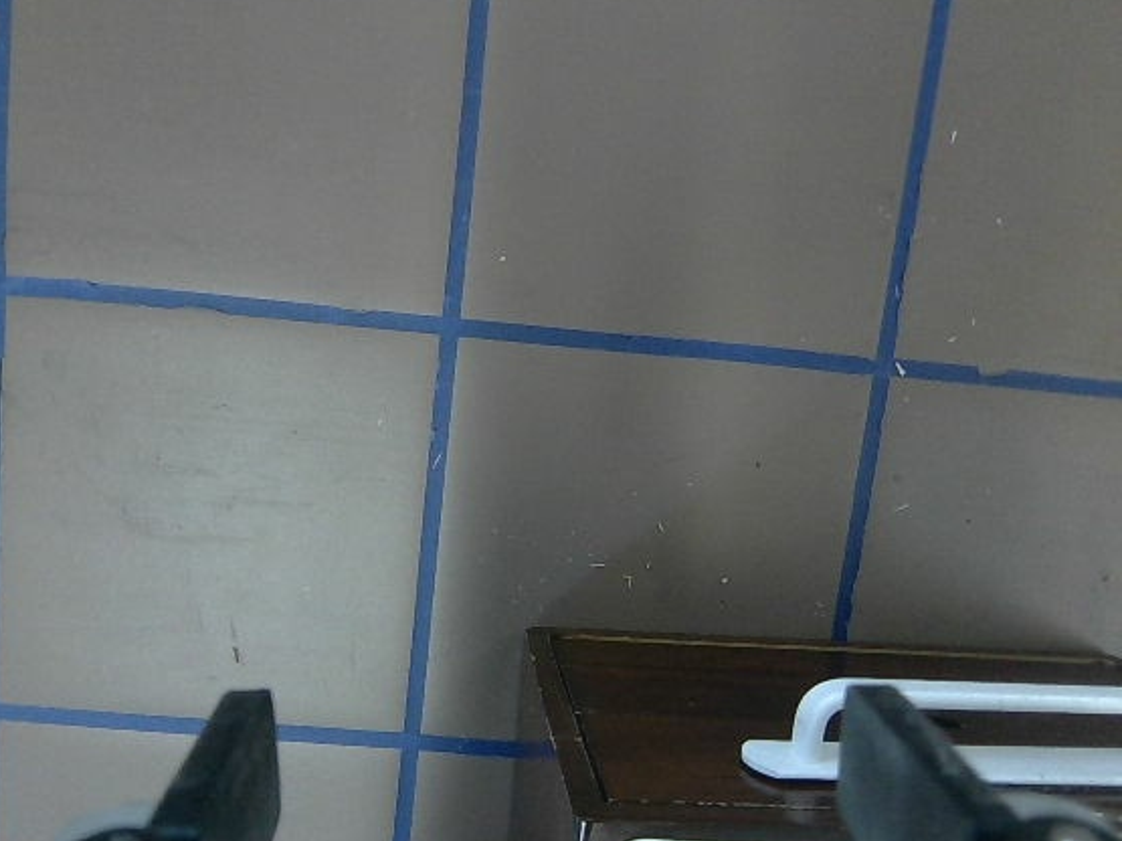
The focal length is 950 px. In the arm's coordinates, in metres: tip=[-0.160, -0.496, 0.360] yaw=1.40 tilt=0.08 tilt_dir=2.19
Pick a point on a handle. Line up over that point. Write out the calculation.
Handle: pixel (801, 759)
Going straight down, the gripper lands at: (489, 442)
Error right in the picture ≈ 0.116 m
Error up in the picture ≈ -0.109 m
Picture right, in the arm's axes = (cos(yaw), sin(yaw)) = (cos(1.40), sin(1.40)) = (0.170, 0.985)
Picture up, in the arm's axes = (-sin(yaw), cos(yaw)) = (-0.985, 0.170)
Move = error right * picture right + error up * picture up = 0.116 * (0.170, 0.985) + (-0.109) * (-0.985, 0.170) = (0.127, 0.096) m
New position = tip + move = (-0.160, -0.496) + (0.127, 0.096) = (-0.033, -0.400) m
Length of the move = sqrt(0.127^2 + 0.096^2) = 0.159 m
Lined up before moving (within 0.02 m)? 0.159 >= 0.02, so no
